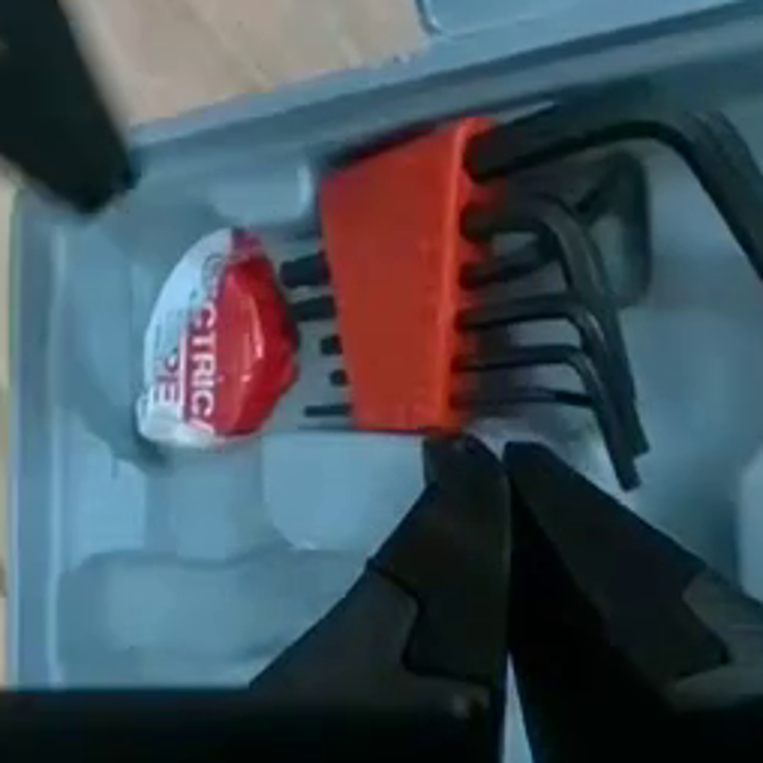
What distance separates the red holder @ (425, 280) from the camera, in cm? Around 11.2 cm.
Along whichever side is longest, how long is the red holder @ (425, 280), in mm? Around 34 mm.
